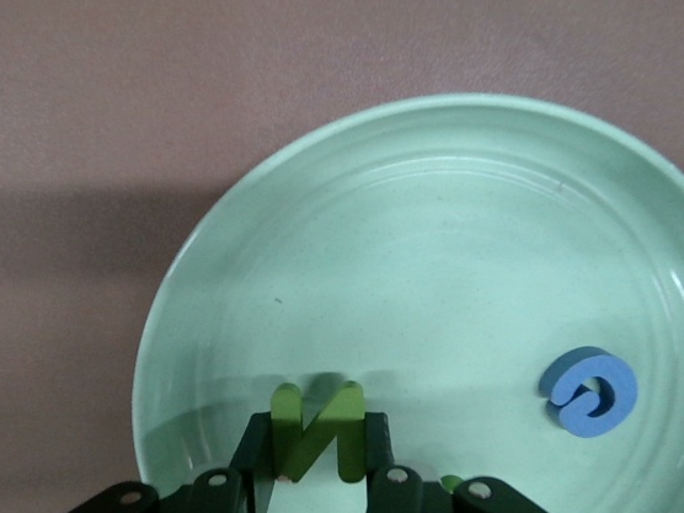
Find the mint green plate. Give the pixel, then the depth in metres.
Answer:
(470, 240), 0.156 metres

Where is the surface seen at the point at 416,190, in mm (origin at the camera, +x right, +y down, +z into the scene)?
(24, -21, 152)

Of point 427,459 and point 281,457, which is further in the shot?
point 427,459

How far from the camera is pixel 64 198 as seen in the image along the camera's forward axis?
15.4 cm

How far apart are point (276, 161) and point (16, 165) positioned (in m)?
0.086

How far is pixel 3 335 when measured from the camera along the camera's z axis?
0.161m

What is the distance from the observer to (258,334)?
0.159 metres

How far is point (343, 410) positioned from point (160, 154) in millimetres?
99

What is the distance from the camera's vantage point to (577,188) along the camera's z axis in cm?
14.8

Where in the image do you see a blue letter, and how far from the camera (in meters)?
(589, 393), 0.161 meters

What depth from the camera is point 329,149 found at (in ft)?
0.455

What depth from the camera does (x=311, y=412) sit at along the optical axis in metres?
0.165

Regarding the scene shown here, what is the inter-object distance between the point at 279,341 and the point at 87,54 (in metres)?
0.108

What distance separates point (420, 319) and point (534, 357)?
0.141 feet

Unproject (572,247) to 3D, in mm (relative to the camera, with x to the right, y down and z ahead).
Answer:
(77, -3, 156)

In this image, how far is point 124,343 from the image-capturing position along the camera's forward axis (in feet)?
0.533

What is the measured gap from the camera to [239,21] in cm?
14.7

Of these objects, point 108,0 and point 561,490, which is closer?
point 108,0
